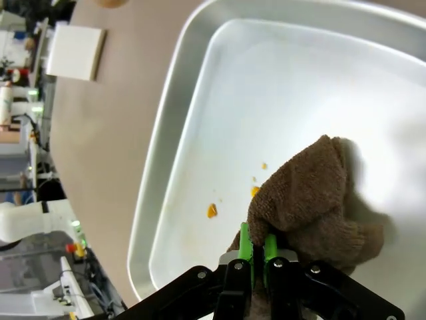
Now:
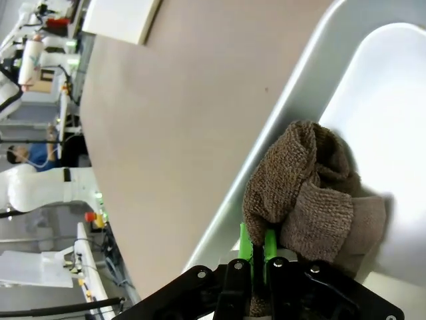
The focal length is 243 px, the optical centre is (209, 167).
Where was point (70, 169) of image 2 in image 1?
[47, 202]
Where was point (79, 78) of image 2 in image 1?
[45, 125]
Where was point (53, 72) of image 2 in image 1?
[20, 122]
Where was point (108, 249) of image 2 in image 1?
[92, 275]
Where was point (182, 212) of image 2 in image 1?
[131, 193]
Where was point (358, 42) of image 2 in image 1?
[208, 42]
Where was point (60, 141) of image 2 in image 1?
[34, 187]
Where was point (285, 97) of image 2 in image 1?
[166, 86]
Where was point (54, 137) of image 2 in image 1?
[28, 185]
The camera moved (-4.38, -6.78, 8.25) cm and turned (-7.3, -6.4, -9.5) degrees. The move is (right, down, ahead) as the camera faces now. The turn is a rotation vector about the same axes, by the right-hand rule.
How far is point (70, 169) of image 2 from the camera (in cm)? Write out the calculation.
Match in image 1: (47, 202)
Lens distortion: too large to triangulate
Depth ≈ 70.8 cm
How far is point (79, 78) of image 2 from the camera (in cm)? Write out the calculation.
Match in image 1: (45, 125)
Lens distortion: too large to triangulate
Depth ≈ 173.5 cm
